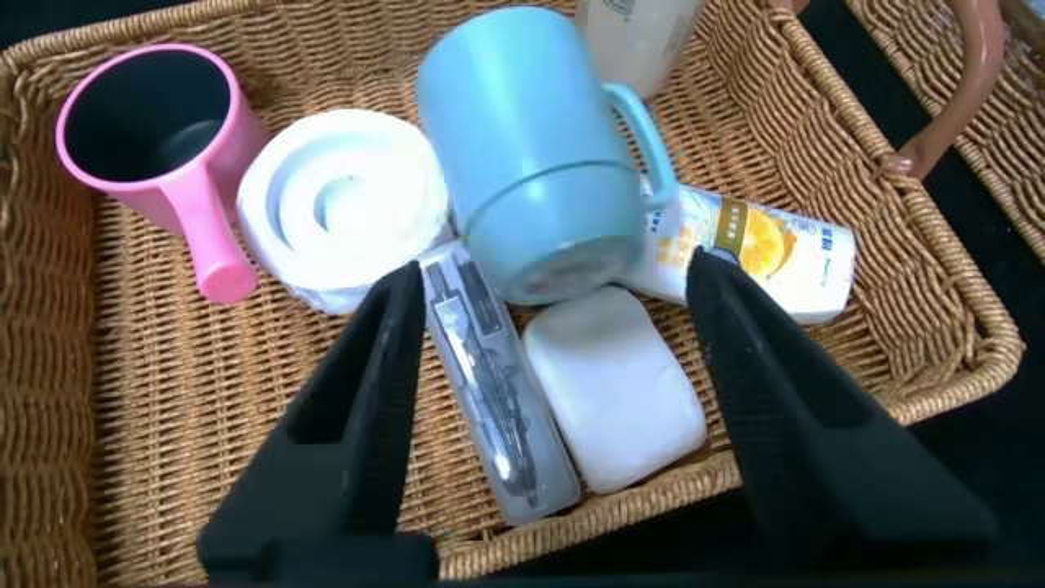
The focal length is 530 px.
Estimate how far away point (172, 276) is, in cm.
28.5
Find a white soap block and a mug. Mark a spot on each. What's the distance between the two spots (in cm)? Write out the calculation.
White soap block: at (611, 374), depth ≈ 22.6 cm
Mug: at (160, 133), depth ≈ 29.5 cm
Gap in the image plane ≈ 27.1 cm
Depth gap = 29.5 - 22.6 = 6.9 cm
Distance = sqrt(gap in the image plane^2 + depth gap^2) = sqrt(27.1^2 + 6.9^2) = 28.0 cm
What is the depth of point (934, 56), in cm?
31.5
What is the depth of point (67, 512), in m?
0.221
